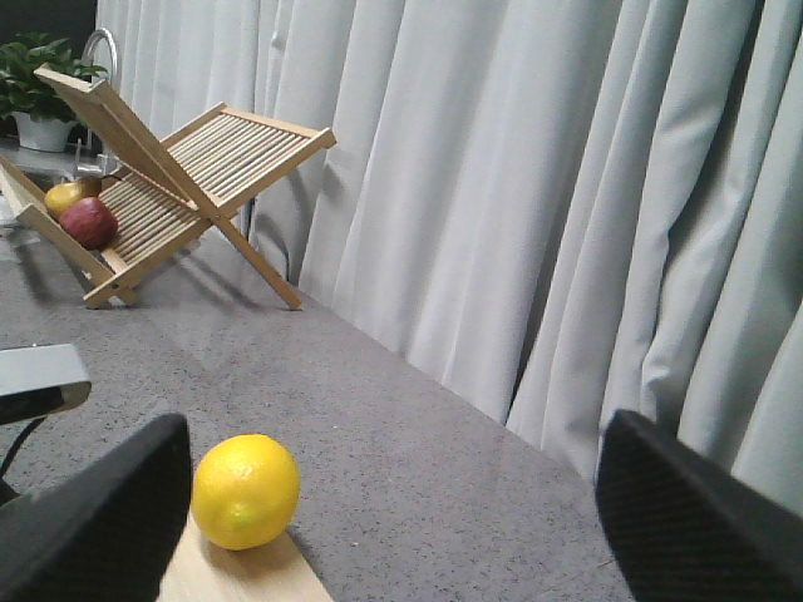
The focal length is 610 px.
Q1. What's the along-axis gap between the gripper tips and the wooden board at pixel [205, 573]? Round it.
A1. 18cm ahead.

Q2. What's the along-axis gap between the gripper tips and the lemon at pixel [246, 483]? Round it.
A2. 19cm ahead.

Q3. how far left-right is the lemon at pixel [246, 483] relative to the hand
Round it.
A3. That's 9cm to the left.

Q4. How far does the wooden board at pixel [205, 573] sit to either side of the jaws? Round it.
A4. Just about 11cm to the left.

